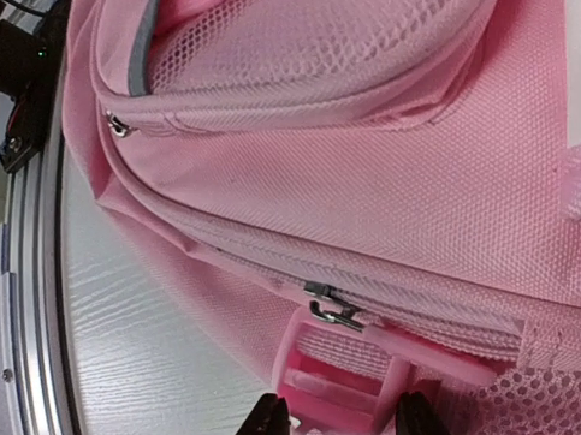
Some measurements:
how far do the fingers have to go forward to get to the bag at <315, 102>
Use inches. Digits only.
0.6
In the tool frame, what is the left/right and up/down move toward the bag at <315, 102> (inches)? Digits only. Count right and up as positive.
-0.3, 2.8
